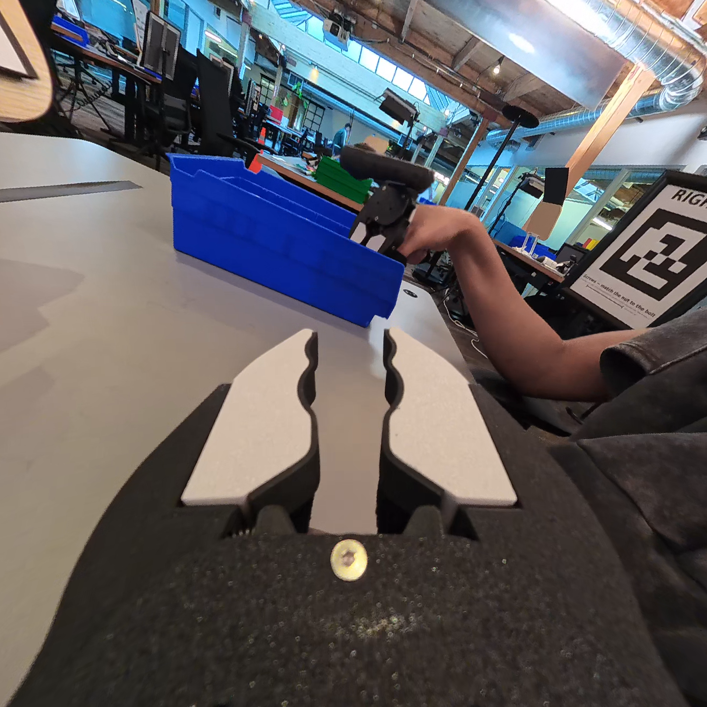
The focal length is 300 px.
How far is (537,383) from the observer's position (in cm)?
43.9

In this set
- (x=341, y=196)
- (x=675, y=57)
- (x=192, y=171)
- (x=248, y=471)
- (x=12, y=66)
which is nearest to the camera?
(x=248, y=471)

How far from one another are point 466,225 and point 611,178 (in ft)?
19.331

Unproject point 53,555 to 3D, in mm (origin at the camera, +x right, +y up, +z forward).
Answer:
(-123, -83, 122)

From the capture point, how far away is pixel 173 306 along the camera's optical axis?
0.280 metres

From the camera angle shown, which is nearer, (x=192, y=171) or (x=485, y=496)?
(x=485, y=496)

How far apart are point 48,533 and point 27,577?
16 mm

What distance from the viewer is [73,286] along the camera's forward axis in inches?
9.72

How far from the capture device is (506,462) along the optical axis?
0.226ft

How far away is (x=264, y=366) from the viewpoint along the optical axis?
100 mm

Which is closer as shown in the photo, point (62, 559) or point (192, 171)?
point (62, 559)

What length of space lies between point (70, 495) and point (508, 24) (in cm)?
480.7

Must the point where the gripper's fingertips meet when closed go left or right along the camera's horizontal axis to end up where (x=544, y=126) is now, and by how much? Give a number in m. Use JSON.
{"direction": "right", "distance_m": 3.168}

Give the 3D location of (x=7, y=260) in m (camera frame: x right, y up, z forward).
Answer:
(-0.280, 0.075, 0.240)

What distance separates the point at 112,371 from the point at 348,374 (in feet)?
0.633

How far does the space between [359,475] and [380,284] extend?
0.772 feet

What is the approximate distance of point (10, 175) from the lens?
35.0cm

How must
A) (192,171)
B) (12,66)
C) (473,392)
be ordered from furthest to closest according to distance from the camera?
(192,171), (12,66), (473,392)

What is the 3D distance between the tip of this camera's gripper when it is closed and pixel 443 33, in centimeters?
735.1

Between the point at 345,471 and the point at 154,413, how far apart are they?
5.19 inches

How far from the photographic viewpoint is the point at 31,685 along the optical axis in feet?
0.131

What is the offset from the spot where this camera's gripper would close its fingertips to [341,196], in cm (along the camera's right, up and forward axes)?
(-6.2, 81.6, 141.6)

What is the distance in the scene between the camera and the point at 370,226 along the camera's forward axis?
0.412 metres

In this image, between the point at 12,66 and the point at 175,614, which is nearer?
the point at 175,614

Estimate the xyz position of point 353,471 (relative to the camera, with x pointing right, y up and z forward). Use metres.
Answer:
(0.000, -0.086, 0.216)

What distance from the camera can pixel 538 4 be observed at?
9.499ft

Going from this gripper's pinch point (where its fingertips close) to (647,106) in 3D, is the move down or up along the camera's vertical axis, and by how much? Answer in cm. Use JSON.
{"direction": "up", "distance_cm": 271.1}
